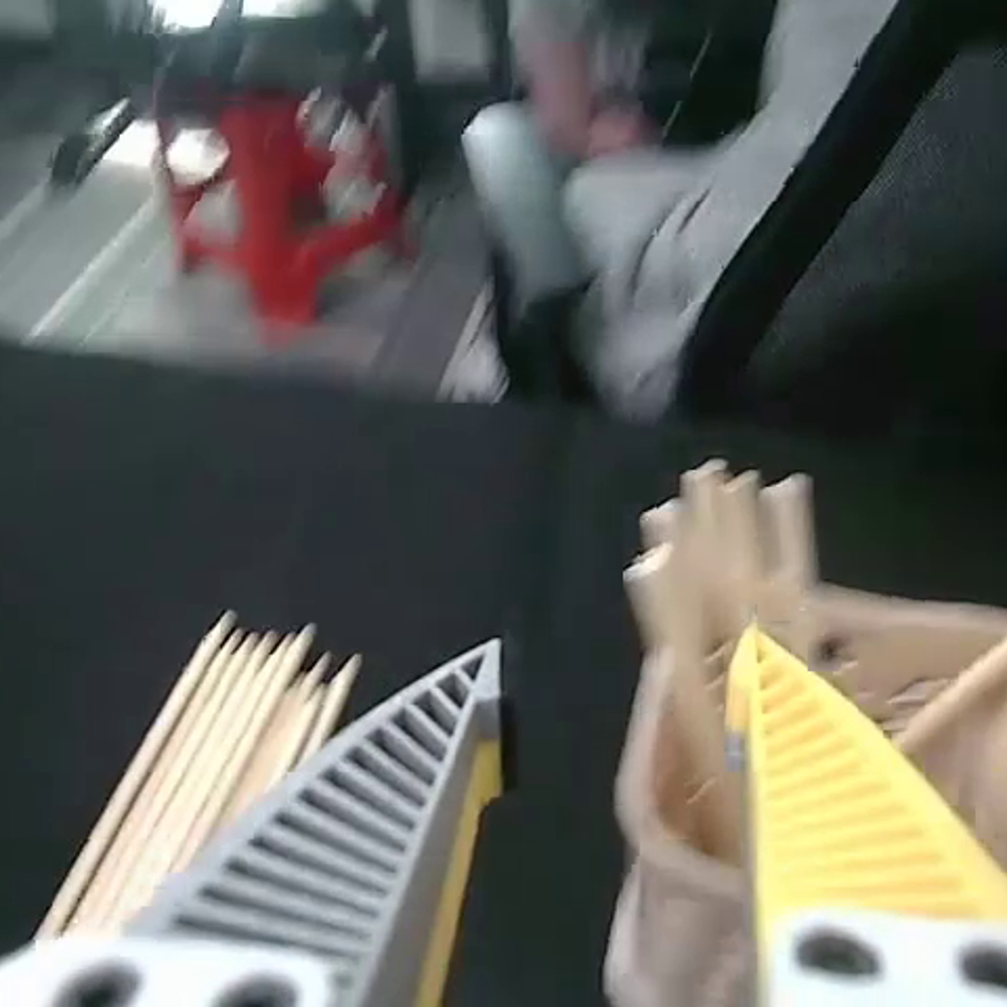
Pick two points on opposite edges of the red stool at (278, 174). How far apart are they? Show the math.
Real size ≈ 34.4 cm
Edge pixels: (264, 95), (305, 322)
Size in pixels = sqrt((305 - 264)^2 + (322 - 95)^2) = 231 px
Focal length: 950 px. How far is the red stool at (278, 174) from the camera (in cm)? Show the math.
Depth = focal length * real size / size in pixels = 950 * 34.4 / 231 = 141.5 cm
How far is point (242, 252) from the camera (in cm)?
151.7
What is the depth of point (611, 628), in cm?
39.7
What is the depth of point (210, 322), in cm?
155.0
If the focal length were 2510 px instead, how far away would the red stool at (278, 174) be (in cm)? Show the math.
Depth = focal length * real size / size in pixels = 2510 * 34.4 / 231 = 373.8 cm
